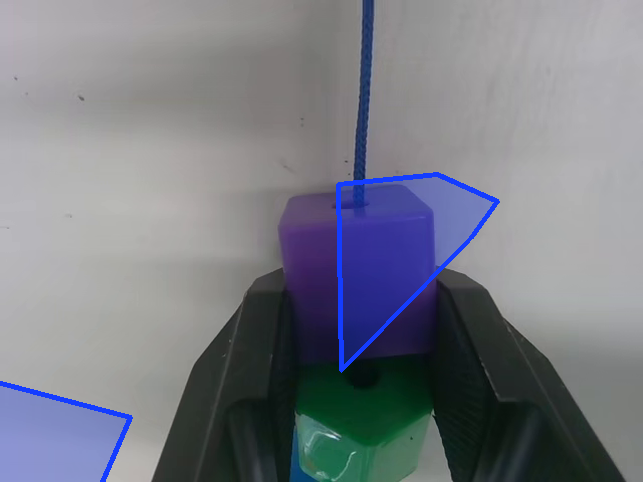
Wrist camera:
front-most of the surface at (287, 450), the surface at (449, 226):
the surface at (287, 450)
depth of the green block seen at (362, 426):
3.1 inches
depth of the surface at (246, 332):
2.6 inches
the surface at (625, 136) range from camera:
3.3 inches
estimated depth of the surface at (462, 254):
3.8 inches
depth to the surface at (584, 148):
3.4 inches
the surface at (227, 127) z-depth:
3.6 inches
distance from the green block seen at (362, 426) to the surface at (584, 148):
3.0 inches
